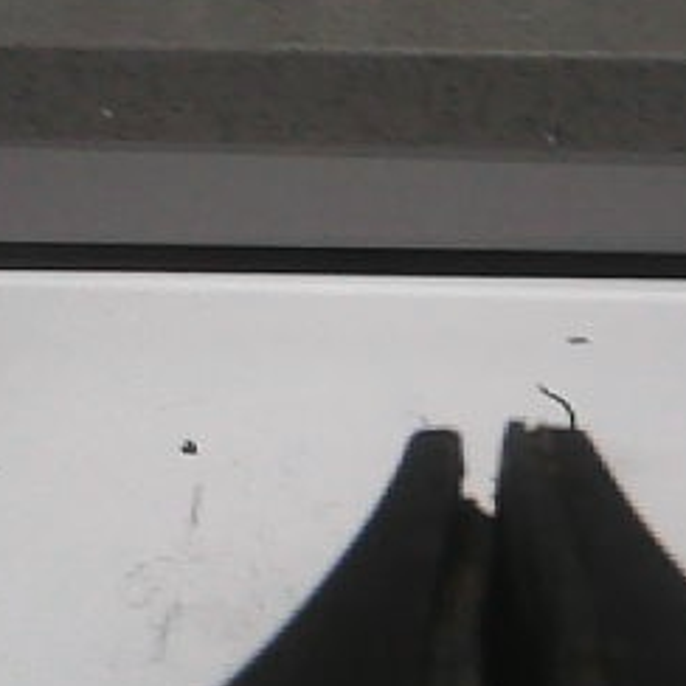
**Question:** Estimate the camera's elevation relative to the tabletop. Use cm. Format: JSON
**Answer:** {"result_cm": 28.1}

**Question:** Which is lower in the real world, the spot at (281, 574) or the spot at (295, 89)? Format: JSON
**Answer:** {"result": "spot at (281, 574)"}

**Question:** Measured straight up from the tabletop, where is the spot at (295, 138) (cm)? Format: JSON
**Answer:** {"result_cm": 5.8}

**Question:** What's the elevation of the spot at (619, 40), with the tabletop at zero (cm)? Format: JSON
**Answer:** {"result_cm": 9.5}

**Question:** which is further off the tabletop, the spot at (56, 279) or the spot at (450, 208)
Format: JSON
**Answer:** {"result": "spot at (450, 208)"}

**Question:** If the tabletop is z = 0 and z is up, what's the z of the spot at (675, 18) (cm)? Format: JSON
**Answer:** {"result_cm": 9.6}

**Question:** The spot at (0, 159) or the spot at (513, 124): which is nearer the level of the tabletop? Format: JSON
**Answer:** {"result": "spot at (0, 159)"}

